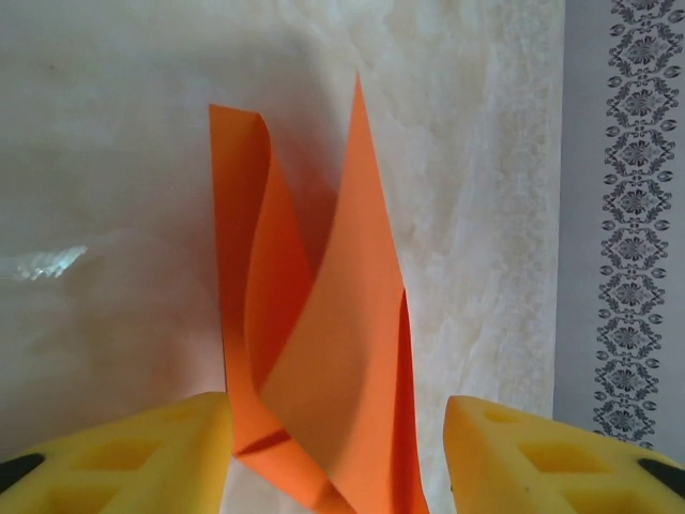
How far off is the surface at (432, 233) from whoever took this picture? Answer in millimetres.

Approx. 207 mm.

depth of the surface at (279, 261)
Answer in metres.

Approx. 0.120 m.

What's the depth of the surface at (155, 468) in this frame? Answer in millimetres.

Approx. 61 mm.

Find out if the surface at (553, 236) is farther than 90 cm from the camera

No.

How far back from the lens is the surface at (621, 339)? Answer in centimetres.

Approx. 55.9 cm.

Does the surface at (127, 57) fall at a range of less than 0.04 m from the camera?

No.

